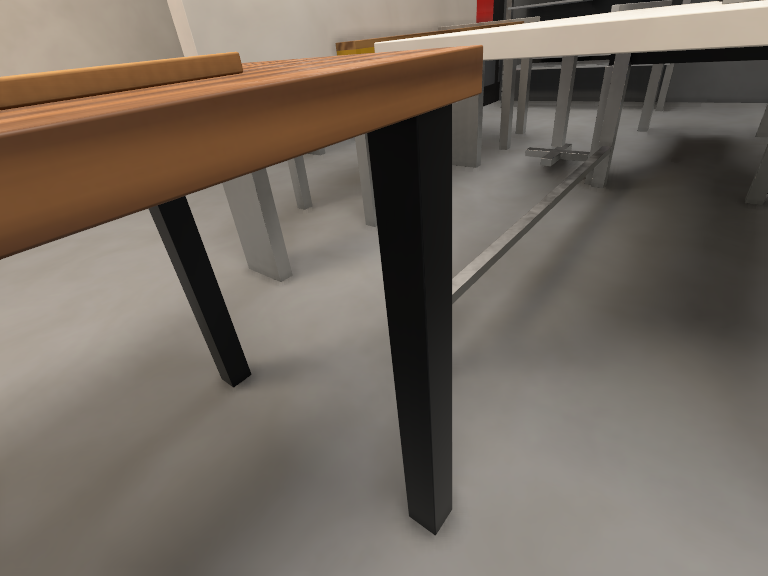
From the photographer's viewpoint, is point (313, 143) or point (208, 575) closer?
point (313, 143)

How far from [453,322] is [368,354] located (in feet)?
0.936

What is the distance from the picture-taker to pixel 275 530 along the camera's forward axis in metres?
0.751

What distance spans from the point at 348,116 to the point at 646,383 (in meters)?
1.023

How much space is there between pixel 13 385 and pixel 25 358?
0.135m

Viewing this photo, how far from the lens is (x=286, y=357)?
1164mm

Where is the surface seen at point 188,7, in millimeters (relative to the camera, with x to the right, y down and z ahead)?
(-542, -778, 1108)

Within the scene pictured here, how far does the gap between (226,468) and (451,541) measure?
495 millimetres

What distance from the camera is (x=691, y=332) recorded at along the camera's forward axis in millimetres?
1097

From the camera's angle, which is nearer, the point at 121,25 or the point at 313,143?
the point at 313,143

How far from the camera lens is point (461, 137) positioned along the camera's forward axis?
249.5 cm

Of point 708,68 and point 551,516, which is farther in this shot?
point 708,68

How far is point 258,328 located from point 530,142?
8.223 feet

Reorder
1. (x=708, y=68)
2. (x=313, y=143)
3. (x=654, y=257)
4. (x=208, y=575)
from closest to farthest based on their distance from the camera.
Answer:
(x=313, y=143) → (x=208, y=575) → (x=654, y=257) → (x=708, y=68)

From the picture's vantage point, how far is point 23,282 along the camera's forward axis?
174.2 cm

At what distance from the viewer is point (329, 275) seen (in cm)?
154.6

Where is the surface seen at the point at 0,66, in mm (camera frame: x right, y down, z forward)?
(-2236, -1292, 2330)

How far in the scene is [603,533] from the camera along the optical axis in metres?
0.696

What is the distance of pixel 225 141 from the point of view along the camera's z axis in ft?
0.641

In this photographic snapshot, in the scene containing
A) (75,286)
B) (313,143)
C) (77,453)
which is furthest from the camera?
(75,286)

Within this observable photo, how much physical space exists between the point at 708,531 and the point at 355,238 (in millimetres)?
1464

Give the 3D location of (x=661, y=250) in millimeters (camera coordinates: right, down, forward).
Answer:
(1025, -139, 1476)

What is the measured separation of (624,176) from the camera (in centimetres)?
215.8
